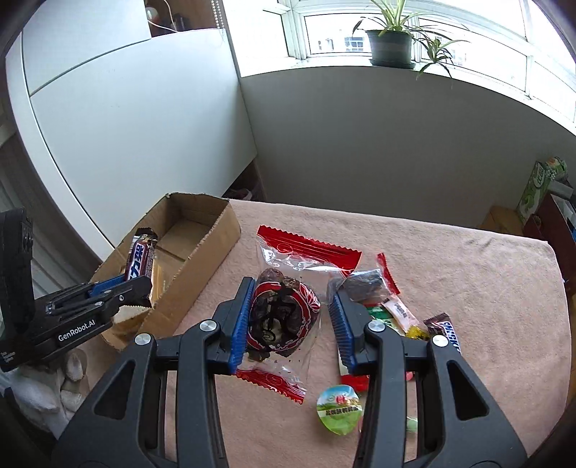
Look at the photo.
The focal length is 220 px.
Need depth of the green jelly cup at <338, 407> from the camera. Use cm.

Approximately 14.4 cm

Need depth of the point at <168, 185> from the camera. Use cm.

Approximately 47.6 cm

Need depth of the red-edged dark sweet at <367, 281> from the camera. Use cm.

Approximately 22.2 cm

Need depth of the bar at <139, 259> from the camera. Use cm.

Approximately 17.4 cm

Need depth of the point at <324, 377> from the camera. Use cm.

Approximately 18.3 cm

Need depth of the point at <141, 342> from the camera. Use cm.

Approximately 5.9 cm

